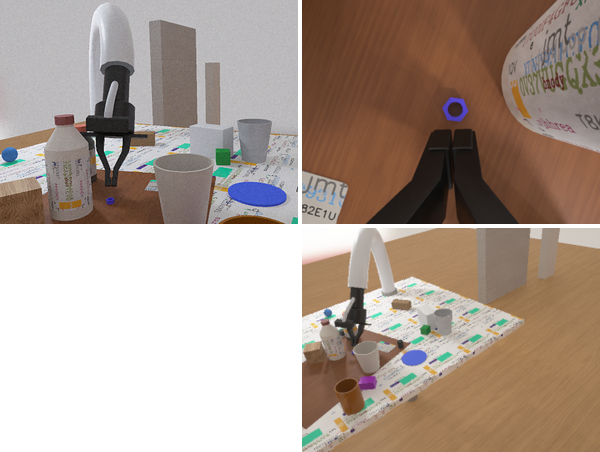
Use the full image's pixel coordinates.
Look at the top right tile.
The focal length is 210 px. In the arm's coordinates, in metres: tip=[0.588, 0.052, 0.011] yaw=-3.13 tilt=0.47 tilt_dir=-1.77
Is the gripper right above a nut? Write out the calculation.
Nut: pixel (464, 111)
Going straight down, the gripper lands at: (454, 141)
Gap right in the image ≈ 0.006 m
Gap up in the image ≈ 0.018 m
Image right, in the arm's axes = (cos(yaw), sin(yaw)) = (cos(-3.13), sin(-3.13)) = (-1.000, -0.012)
Image up, in the arm's axes = (-sin(yaw), cos(yaw)) = (0.012, -1.000)
Move = gap right × image right + gap up × image up = 0.006 × (-1.000, -0.012) + 0.018 × (0.012, -1.000) = (-0.006, -0.018) m
Goal = tip + move = (0.588, 0.052) + (-0.006, -0.018) = (0.582, 0.034) m
Length of the move = √((-0.006)² + (-0.018)²) = 0.019 m
Lined up (within 0.02 m)? 0.019 < 0.02, so yes
